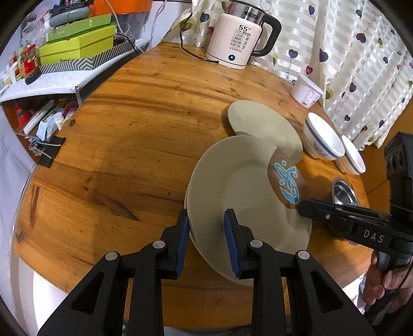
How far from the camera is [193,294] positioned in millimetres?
117

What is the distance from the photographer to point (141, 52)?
0.424 meters

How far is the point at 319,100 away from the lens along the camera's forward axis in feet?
1.882

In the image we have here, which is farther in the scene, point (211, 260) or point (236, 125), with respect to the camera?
point (236, 125)

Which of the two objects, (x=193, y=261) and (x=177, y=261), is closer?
(x=177, y=261)

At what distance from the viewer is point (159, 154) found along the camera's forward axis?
18.6 cm

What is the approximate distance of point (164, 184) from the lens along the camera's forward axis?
0.550 feet

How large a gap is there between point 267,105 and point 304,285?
374mm

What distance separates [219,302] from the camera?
0.117m

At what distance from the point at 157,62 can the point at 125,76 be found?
0.363ft

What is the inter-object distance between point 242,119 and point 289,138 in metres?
0.098

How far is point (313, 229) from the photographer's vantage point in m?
0.189

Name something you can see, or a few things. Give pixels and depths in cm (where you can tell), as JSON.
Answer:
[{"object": "round wooden table", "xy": [129, 155], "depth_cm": 17.4}, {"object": "cluttered shelf", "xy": [64, 53]}, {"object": "kettle", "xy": [240, 33]}, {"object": "white tub", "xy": [307, 90], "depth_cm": 38.4}]

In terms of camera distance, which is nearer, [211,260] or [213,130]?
[211,260]

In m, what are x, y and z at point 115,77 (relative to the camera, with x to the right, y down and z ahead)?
(-0.193, -0.205, 0.253)

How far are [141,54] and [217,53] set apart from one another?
0.233m

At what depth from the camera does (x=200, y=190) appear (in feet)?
0.411

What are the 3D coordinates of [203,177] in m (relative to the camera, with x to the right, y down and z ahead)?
(-0.001, 0.003, 0.132)
